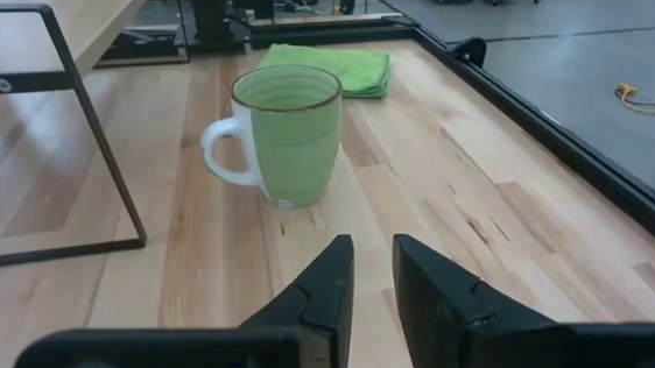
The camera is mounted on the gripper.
Operator: Would a move to the left bring the gripper in line with the black frame rail near (4, 83)?
(a) Yes
(b) No
Robot: (a)
Operator: In 3D, how far are the fingertips from the green mug near (283, 122)?
(a) 34.7 cm
(b) 18.2 cm
Robot: (b)
Operator: Going 25 cm along the direction the fingers point: short of the black frame rail near (4, 83) still?
(a) No
(b) Yes
Robot: (a)
Operator: camera view, up or down, to get the fingers pointed at the black frame rail near (4, 83)
(a) up
(b) down
Robot: (a)
